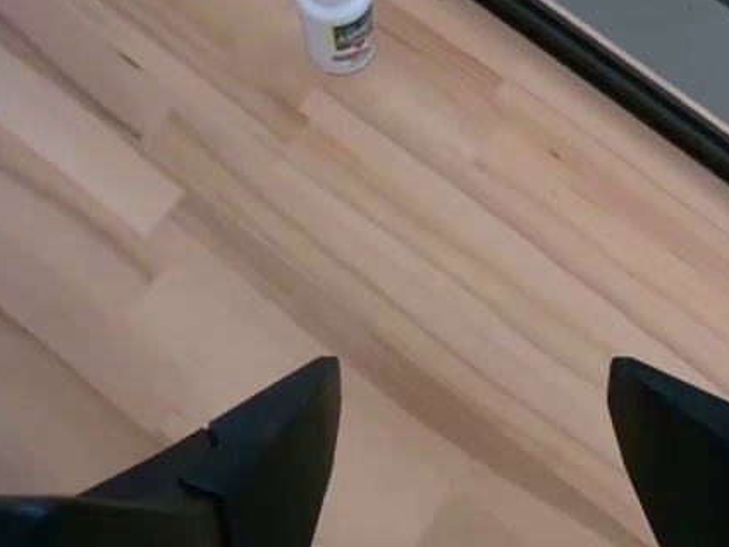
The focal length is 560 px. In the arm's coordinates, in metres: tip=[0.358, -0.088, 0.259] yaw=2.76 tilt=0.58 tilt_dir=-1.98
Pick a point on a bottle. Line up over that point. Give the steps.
Bottle: at (332, 26)
Where the gripper would land: (440, 399)
Offset right in the picture ≈ -0.071 m
Offset up in the picture ≈ 0.234 m
Picture right, in the arm's axes = (cos(yaw), sin(yaw)) = (cos(2.76), sin(2.76)) = (-0.928, 0.372)
Picture up, in the arm's axes = (-sin(yaw), cos(yaw)) = (-0.372, -0.928)
Move = offset right × picture right + offset up × picture up = -0.071 × (-0.928, 0.372) + 0.234 × (-0.372, -0.928) = (-0.021, -0.244) m
Target = tip + move = (0.358, -0.088) + (-0.021, -0.244) = (0.337, -0.332) m
Length of the move = √((-0.021)² + (-0.244)²) = 0.245 m
Lined up before the move (within 0.02 m)? 0.245 ≥ 0.02, so no
